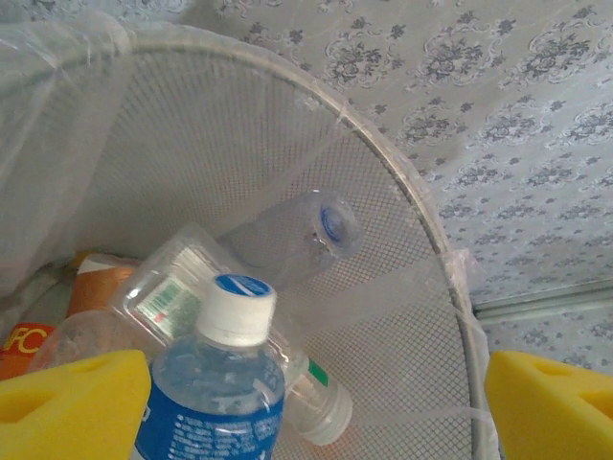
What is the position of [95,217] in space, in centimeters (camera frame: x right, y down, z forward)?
(-14.2, -0.9, 24.5)

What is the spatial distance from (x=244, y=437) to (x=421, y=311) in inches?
5.43

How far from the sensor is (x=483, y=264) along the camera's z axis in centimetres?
70.9

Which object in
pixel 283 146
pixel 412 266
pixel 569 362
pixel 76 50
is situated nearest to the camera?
pixel 76 50

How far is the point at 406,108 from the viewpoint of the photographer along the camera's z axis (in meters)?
0.391

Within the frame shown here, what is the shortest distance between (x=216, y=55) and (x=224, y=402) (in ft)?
0.457

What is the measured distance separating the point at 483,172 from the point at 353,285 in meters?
0.298

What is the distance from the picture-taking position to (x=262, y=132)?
0.685ft

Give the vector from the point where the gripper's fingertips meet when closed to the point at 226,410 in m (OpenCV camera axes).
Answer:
(-0.034, 0.034, 0.051)

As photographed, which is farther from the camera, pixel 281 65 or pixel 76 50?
pixel 281 65

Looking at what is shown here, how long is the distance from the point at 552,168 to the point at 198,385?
0.477 meters

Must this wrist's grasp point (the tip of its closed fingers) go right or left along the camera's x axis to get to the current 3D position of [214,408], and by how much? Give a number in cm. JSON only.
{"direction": "left", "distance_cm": 3.8}

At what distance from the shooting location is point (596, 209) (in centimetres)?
52.3

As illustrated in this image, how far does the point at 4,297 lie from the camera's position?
0.284 meters

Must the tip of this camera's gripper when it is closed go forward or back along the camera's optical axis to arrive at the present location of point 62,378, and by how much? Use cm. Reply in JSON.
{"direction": "back", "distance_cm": 1.9}

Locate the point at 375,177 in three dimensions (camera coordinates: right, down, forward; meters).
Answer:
(0.040, -0.033, 0.232)

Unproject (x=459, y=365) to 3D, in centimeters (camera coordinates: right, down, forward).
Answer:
(8.8, 8.0, 22.1)

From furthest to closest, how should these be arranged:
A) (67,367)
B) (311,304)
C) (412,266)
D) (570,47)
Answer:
(570,47)
(311,304)
(412,266)
(67,367)

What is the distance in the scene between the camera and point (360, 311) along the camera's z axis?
265mm

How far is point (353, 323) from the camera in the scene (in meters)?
0.268

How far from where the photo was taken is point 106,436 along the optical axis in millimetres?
76

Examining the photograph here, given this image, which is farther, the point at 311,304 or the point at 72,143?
the point at 311,304

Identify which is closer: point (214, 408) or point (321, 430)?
point (214, 408)

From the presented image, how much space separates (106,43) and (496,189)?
0.495m

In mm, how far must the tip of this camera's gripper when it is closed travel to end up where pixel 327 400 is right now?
186

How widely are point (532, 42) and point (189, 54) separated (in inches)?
12.02

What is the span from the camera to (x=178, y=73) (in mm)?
150
